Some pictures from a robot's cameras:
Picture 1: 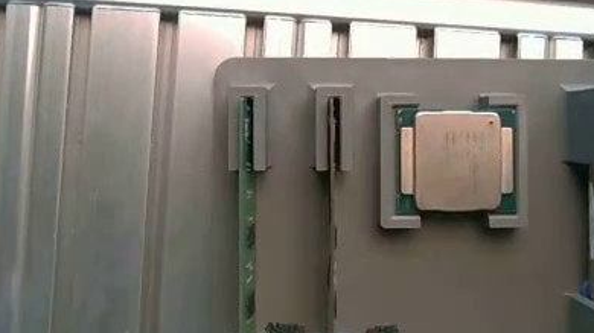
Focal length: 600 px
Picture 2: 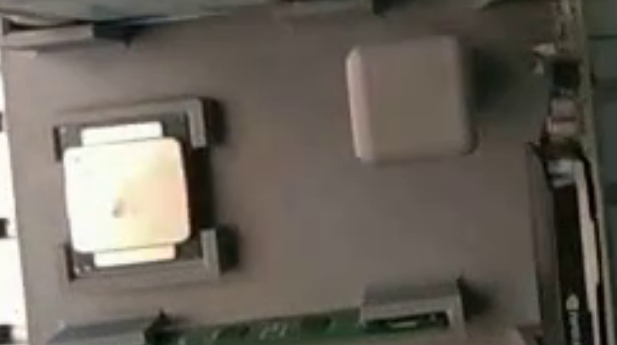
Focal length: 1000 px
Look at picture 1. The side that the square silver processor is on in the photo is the right.
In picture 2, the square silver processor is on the left.
